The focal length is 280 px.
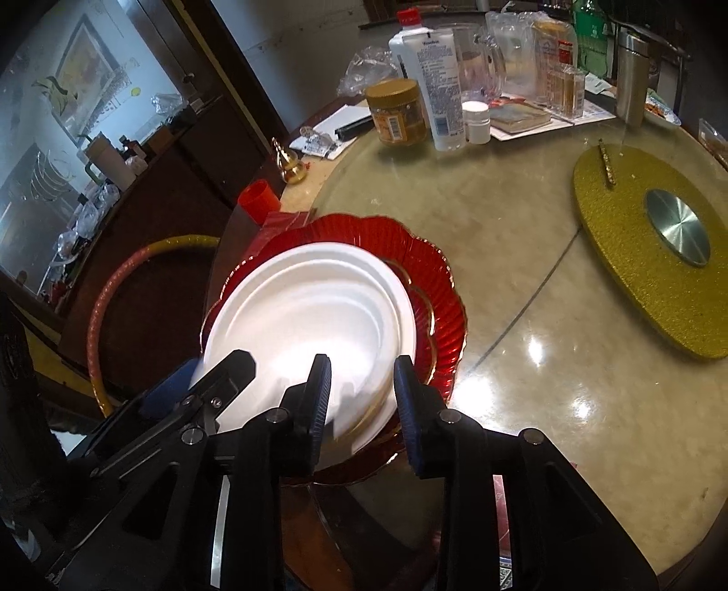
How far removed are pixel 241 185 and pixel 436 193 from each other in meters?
1.187

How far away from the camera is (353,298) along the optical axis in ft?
0.582

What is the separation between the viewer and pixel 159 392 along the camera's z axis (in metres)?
0.137

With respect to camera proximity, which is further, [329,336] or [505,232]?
[505,232]

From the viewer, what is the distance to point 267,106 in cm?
125.8

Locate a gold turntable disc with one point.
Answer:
[637, 255]

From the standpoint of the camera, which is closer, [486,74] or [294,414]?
[294,414]

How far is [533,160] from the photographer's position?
29.1 centimetres

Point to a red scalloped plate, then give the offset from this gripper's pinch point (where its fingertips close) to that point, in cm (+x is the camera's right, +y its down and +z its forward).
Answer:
(437, 291), offset (4.5, -4.0, 3.6)

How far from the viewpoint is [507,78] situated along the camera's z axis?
1.001 feet

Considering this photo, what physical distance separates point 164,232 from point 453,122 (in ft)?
3.282

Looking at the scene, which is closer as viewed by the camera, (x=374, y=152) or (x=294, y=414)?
(x=294, y=414)

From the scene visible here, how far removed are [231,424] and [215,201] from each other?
1.165m

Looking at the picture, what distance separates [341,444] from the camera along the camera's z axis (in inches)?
4.68

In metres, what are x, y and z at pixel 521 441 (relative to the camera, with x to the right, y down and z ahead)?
(0.047, 0.043, 0.065)

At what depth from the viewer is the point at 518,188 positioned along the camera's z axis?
0.906ft

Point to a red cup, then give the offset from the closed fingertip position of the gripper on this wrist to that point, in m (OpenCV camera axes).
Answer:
[257, 198], offset (-0.145, -0.175, 0.229)

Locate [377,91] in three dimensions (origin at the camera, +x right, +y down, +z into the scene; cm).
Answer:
(2.1, -25.8, 28.3)

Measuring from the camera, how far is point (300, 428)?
0.078 meters

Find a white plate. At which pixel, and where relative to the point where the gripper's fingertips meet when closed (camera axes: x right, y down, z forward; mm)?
[291,296], offset (-50, -37, 68)

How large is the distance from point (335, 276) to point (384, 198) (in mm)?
184
